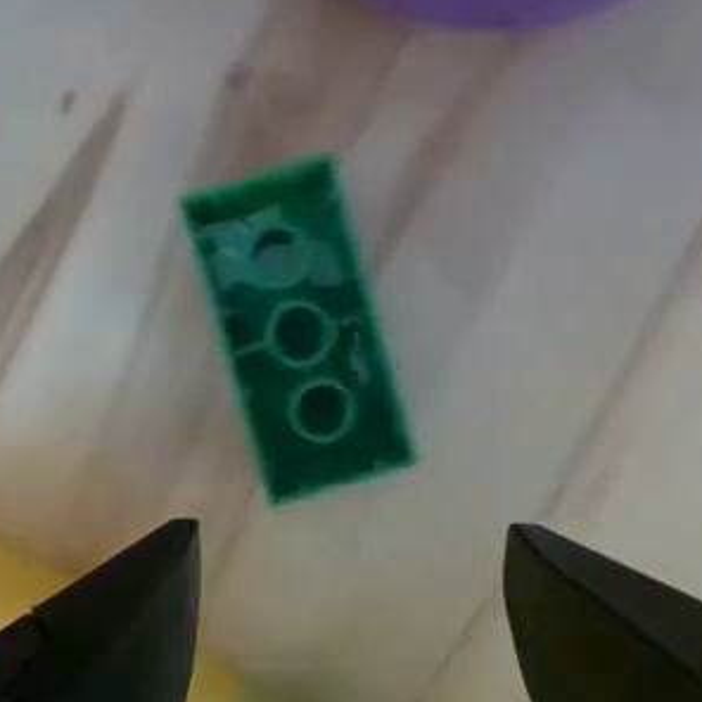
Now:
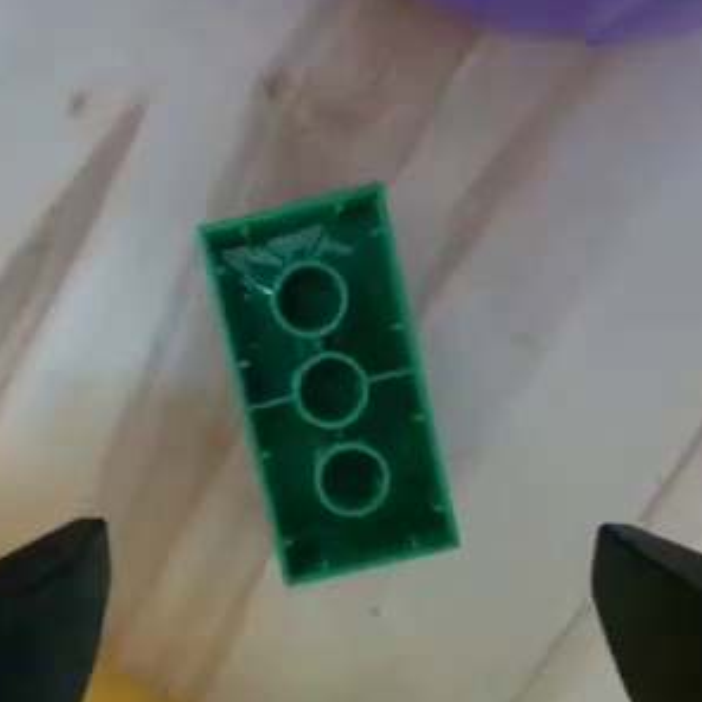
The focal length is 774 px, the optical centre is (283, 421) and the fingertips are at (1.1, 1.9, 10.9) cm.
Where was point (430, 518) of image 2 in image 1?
[392, 441]
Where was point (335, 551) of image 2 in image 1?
[310, 474]
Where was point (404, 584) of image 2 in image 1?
[373, 499]
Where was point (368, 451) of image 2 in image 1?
[336, 385]
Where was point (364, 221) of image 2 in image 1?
[320, 191]
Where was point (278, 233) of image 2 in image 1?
[246, 203]
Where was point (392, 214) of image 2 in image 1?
[345, 184]
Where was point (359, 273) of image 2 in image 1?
[319, 234]
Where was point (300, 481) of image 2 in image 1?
[277, 414]
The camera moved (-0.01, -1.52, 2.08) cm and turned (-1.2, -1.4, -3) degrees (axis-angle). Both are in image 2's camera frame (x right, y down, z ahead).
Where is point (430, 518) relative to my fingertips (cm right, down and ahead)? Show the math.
Same point in image 1: (392, 441)
Lens distortion: small
Corrected for the turn = (392, 441) rotated by (1.2, 1.4, 3) degrees = (411, 431)
Disparity in y = 431 - 518 = -87 px
Pixels from centre = 431 - 421 = 10 px
Depth = (focal length * move down - pixels from centre * move ahead) / disparity = (774 * (-1.52) - 10 * 2.08) / (-87) = (-1176.48 - 20.8) / (-87) = -1197.28 / (-87) = 13.8 cm
Right of the camera = (x - centre x) * depth / focal length = (430 - 283) * 13.8 / 774 = 2.6 cm
Down from the camera = (y - centre y) * depth / focal length = (518 - 421) * 13.8 / 774 = 1.7 cm
Offset = (right, down, depth) - fingertips = (2.6, 1.7, 13.8) - (1.1, 1.9, 10.9) = (1.5, -0.2, 2.9) cm
Is that point where the fingertips would close? no
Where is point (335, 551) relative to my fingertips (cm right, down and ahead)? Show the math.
Same point in image 1: (310, 474)
Lens distortion: small
Corrected for the turn = (310, 474) rotated by (1.2, 1.4, 3) degrees = (327, 460)
Disparity in y = 460 - 551 = -91 px
Pixels from centre = 460 - 421 = 39 px
Depth = (focal length * move down - pixels from centre * move ahead) / disparity = (774 * (-1.52) - 39 * 2.08) / (-91) = (-1176.48 - 81.12) / (-91) = -1257.6 / (-91) = 13.8 cm
Right of the camera = (x - centre x) * depth / focal length = (335 - 283) * 13.8 / 774 = 0.9 cm
Down from the camera = (y - centre y) * depth / focal length = (551 - 421) * 13.8 / 774 = 2.3 cm
Offset = (right, down, depth) - fingertips = (0.9, 2.3, 13.8) - (1.1, 1.9, 10.9) = (-0.2, 0.4, 2.9) cm
Is that point where the fingertips would close? no
